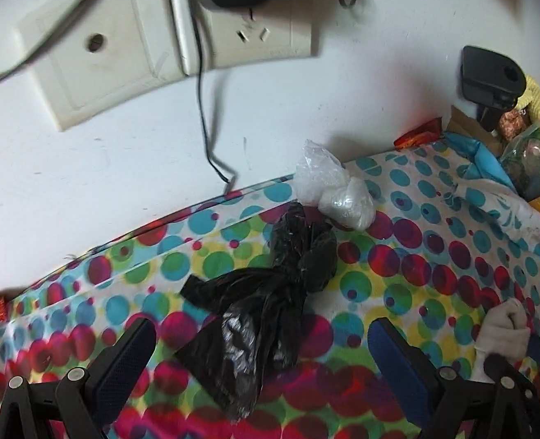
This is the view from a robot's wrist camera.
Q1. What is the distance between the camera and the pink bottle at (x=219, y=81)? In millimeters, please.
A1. I'd need a view that shows the pink bottle, and this one doesn't.

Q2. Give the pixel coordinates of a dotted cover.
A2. (x=407, y=264)

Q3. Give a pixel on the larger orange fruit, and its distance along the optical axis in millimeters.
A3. The camera can't see the larger orange fruit from here.

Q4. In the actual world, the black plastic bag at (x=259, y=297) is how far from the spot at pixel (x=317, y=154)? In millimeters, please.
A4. Around 116 millimeters.

